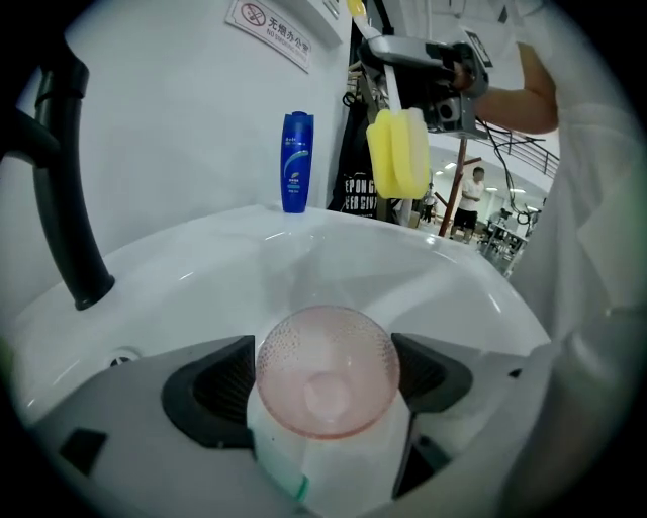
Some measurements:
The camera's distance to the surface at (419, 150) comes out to 4.3 in.
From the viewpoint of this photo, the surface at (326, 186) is 18.4 in away.
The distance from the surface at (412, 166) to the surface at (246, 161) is 10.7 in.
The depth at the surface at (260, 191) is 11.1 in.
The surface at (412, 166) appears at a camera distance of 4.5 in.
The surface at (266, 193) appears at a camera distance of 11.7 in.
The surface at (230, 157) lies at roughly 8.1 in from the camera.
